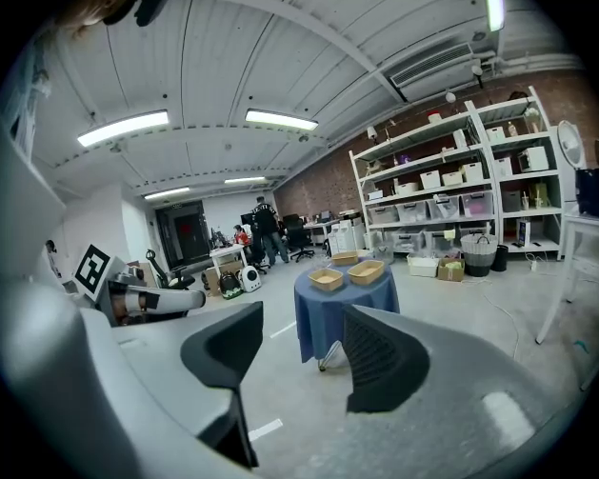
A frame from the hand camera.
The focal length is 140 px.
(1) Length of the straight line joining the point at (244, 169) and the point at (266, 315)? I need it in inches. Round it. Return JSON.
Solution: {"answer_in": 164}
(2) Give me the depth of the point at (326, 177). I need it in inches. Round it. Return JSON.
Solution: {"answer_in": 145}
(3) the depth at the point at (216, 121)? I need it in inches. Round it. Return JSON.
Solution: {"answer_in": 68}
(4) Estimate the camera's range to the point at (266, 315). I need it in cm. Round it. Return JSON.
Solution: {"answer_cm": 155}
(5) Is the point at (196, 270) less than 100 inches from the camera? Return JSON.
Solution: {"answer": false}
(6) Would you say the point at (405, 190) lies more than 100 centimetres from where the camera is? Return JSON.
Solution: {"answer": true}
